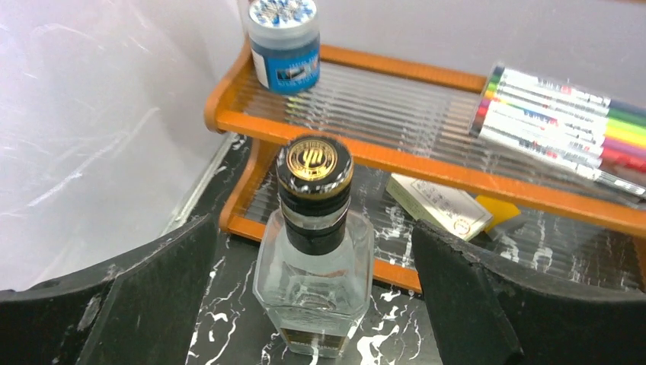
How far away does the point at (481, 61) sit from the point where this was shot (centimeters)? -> 44.6 cm.
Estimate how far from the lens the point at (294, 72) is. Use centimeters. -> That's 30.4 cm.
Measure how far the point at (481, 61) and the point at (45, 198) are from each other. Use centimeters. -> The distance is about 51.6 cm.
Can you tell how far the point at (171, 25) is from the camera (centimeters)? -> It's roughly 35.7 cm from the lens.
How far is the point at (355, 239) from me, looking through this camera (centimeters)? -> Depth: 18.2 cm.
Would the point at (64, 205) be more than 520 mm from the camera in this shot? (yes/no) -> No.
